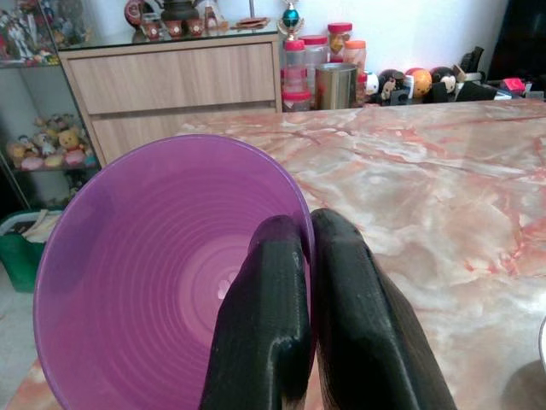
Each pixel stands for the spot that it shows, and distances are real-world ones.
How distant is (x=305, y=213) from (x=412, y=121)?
0.754m

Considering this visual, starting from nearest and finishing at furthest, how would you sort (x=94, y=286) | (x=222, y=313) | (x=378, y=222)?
(x=222, y=313) → (x=94, y=286) → (x=378, y=222)

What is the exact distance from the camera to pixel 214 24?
3.590 ft

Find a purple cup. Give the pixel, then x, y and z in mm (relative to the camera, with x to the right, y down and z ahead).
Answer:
[163, 272], at (-47, 29, 146)

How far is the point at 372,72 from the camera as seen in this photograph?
151.8 centimetres

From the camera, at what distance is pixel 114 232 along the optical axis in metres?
0.128

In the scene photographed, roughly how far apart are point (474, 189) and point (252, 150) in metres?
0.486

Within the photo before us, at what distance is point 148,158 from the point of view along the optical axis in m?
0.120

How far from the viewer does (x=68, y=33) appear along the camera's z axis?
1252mm

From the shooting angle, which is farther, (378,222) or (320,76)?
(320,76)

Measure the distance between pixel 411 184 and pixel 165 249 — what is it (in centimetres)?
45.1

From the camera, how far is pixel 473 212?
1.456ft

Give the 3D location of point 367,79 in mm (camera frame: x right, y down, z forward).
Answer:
(364, -490, 1362)

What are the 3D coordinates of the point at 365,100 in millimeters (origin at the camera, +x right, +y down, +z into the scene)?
(363, -415, 1384)

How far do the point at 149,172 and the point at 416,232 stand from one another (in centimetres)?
36.3

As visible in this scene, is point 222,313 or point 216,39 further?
point 216,39

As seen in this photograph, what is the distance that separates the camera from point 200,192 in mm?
136

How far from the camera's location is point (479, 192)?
0.484 meters
